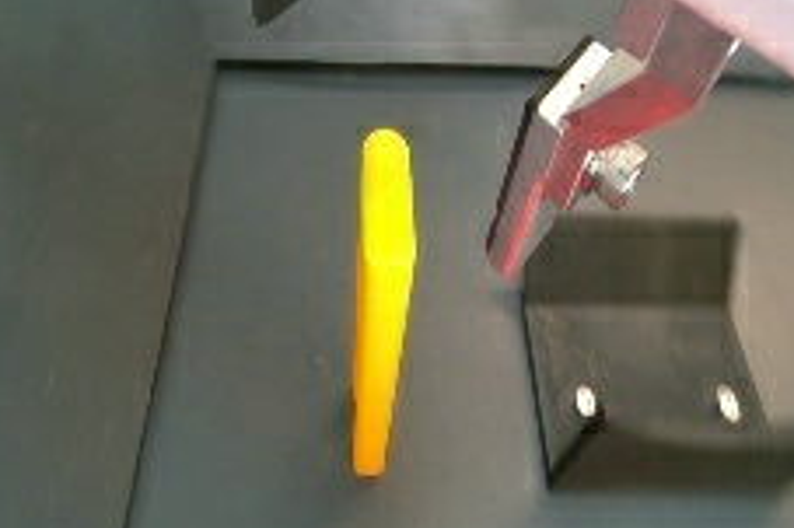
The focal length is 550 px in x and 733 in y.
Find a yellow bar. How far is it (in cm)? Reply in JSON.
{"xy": [386, 253], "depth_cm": 15.8}
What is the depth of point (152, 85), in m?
0.35
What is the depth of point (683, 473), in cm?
25.2
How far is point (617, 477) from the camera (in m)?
0.26
